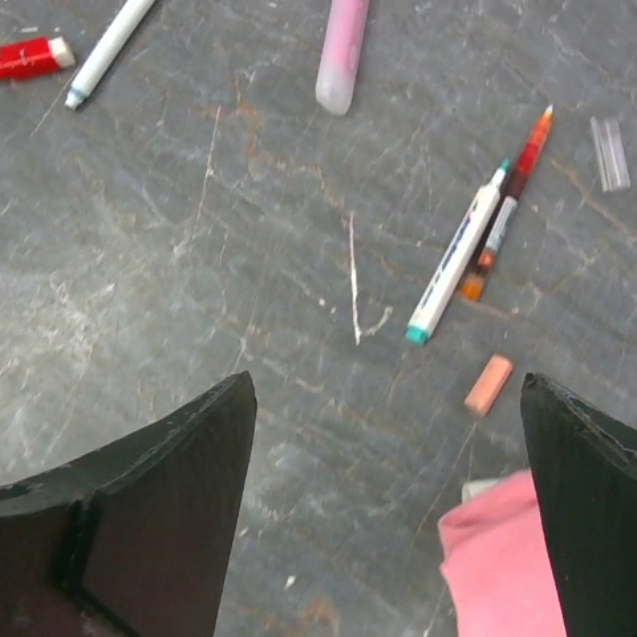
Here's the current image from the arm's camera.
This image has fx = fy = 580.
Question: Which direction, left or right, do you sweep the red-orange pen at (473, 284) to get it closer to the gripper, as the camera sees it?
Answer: Left

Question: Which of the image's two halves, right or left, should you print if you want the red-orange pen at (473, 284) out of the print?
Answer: Left

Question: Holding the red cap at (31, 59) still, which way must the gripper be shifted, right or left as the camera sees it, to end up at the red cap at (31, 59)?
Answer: Left

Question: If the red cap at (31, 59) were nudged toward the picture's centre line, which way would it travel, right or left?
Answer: Right

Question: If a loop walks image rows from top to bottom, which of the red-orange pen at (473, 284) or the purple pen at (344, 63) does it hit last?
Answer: The red-orange pen

